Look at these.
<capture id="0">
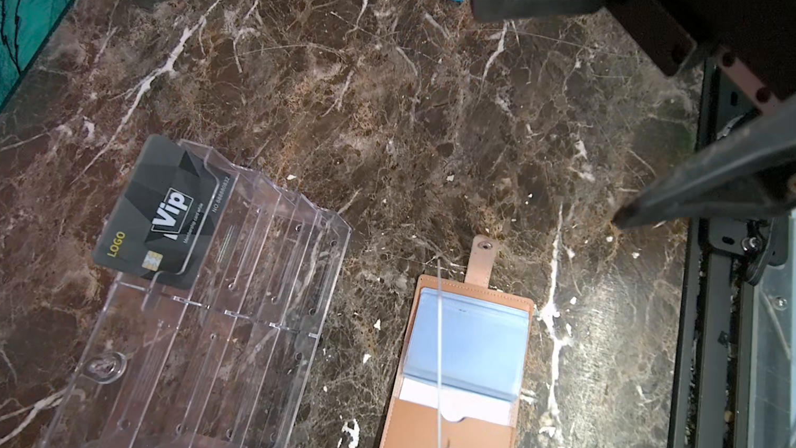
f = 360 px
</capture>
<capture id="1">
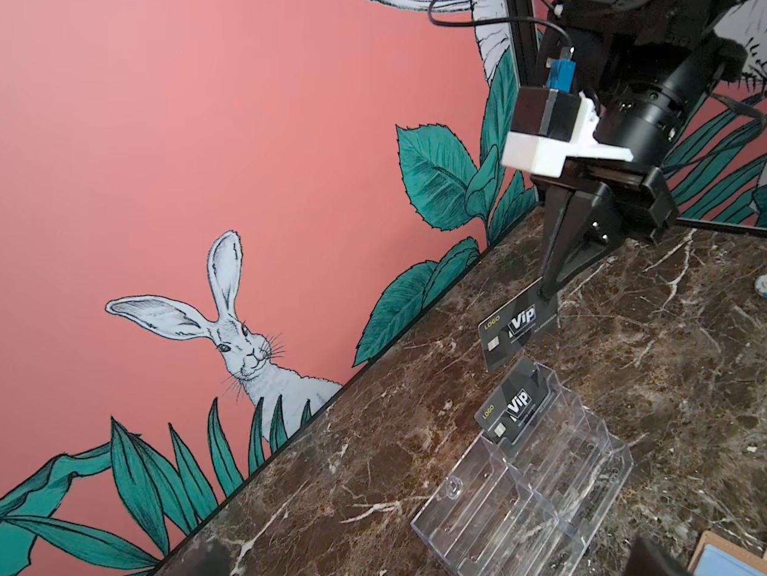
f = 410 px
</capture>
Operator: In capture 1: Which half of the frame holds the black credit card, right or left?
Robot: right
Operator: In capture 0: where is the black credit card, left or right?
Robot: left
